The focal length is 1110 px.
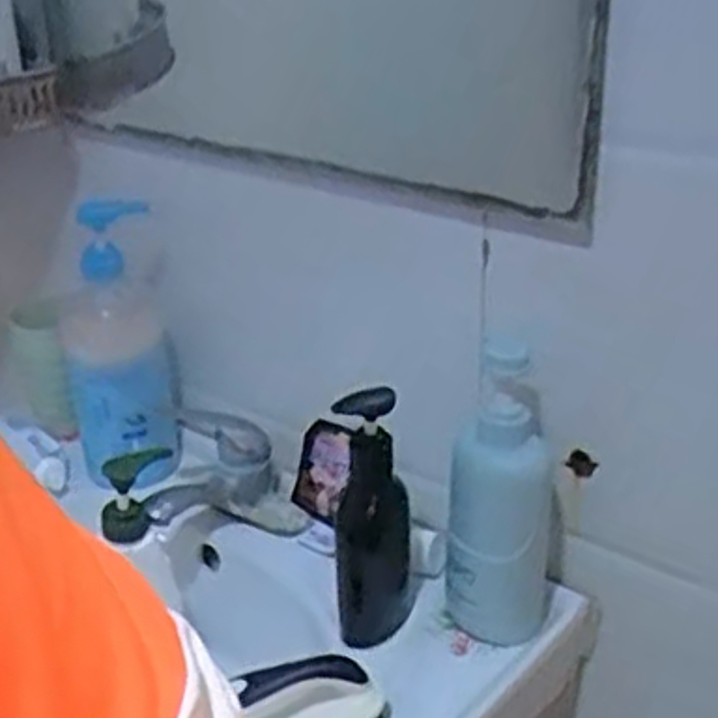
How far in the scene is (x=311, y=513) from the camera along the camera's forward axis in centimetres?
95.2

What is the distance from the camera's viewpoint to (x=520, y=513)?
770 mm

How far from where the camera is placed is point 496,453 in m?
0.776

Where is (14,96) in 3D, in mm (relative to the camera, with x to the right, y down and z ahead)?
(-298, -227, 943)

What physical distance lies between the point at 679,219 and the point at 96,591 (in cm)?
49.9

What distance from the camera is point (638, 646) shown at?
855 millimetres

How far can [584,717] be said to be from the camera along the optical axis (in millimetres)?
917

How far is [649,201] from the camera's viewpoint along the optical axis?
70.0 centimetres

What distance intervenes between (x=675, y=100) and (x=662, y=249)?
387 mm

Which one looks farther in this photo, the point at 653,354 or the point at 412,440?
the point at 412,440

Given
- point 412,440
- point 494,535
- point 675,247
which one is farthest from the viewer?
point 412,440

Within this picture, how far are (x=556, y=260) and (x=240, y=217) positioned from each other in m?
0.287

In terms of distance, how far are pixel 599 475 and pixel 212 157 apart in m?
0.401

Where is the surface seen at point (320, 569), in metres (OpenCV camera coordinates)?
(-0.032, 0.173, 0.908)

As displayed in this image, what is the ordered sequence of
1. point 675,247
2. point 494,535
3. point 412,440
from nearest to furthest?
point 675,247, point 494,535, point 412,440

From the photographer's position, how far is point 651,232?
28.17 inches

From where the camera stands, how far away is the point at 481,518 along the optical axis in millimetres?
783

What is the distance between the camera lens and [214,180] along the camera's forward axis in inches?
36.50

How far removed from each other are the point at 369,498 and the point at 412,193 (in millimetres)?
221

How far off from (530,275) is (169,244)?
0.352m

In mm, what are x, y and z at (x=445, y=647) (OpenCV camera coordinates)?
(64, 214, 824)

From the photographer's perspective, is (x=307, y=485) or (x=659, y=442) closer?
(x=659, y=442)

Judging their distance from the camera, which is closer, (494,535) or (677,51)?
(494,535)
